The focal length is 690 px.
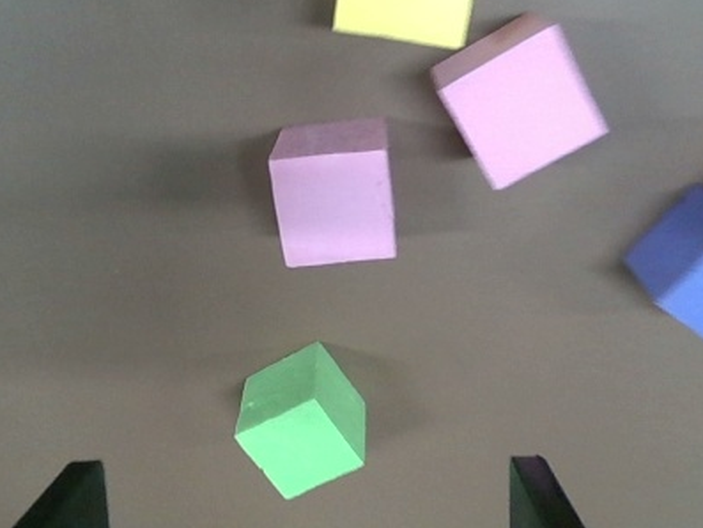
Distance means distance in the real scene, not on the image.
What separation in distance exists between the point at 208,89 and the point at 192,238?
0.097 metres

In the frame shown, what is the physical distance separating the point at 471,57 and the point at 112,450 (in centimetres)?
38.5

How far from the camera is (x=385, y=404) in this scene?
0.486m

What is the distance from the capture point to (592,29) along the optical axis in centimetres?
36.0

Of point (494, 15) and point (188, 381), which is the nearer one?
point (494, 15)

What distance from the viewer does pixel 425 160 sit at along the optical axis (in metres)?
0.401

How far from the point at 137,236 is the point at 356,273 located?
0.141 meters

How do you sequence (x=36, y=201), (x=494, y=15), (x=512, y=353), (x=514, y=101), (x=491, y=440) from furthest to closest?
(x=491, y=440)
(x=512, y=353)
(x=36, y=201)
(x=494, y=15)
(x=514, y=101)

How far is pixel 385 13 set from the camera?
30.9 cm

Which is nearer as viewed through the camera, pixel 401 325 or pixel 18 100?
pixel 18 100

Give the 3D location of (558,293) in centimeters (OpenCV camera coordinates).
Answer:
(13.2, 1.8, 43.6)

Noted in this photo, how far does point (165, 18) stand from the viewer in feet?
1.215

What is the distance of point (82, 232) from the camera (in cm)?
43.6

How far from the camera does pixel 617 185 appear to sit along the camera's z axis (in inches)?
15.78

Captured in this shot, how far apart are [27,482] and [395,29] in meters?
0.452

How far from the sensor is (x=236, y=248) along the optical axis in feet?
1.428

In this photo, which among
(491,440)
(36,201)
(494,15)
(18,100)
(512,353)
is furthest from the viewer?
(491,440)

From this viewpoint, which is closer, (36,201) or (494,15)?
(494,15)

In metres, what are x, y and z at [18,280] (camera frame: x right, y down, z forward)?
(-0.221, 0.011, 0.456)

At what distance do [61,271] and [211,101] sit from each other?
159 millimetres

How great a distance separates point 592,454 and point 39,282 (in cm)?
40.0

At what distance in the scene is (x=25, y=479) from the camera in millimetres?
540

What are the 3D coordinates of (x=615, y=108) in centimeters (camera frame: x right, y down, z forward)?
(14.9, -8.7, 38.0)
